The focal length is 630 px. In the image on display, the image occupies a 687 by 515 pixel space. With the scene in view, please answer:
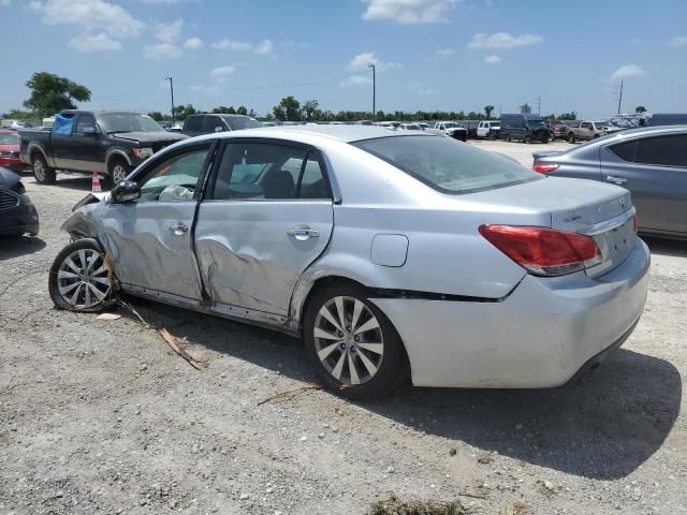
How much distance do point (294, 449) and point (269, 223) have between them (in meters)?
1.38

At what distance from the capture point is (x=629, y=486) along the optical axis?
2879 millimetres

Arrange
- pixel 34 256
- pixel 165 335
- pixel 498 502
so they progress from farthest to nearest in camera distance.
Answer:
pixel 34 256 > pixel 165 335 > pixel 498 502

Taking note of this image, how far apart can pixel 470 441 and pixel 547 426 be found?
46 centimetres

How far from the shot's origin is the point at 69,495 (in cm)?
290

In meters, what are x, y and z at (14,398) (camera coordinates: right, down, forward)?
(-2.02, 0.87, 3.86)

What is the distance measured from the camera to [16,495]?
2910mm

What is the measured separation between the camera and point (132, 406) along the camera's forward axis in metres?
3.75

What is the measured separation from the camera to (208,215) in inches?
168

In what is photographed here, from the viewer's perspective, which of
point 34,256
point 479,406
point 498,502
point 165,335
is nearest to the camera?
point 498,502

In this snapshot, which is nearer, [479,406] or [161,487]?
[161,487]

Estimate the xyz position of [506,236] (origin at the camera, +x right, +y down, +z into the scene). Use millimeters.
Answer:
(786, -101, 3031)

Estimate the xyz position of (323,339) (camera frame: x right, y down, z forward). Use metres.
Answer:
(-0.12, 0.49, 3.76)

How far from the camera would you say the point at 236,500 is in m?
2.85

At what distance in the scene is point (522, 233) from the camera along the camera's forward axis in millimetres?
3008

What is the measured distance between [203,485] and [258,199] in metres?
1.83

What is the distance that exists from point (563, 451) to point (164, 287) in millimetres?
2961

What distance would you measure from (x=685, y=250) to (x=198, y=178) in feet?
19.9

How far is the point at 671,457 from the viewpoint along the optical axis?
311 centimetres

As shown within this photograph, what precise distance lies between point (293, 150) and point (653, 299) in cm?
362

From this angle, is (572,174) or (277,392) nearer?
(277,392)

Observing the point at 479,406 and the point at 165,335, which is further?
the point at 165,335

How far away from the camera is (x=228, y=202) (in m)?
4.19
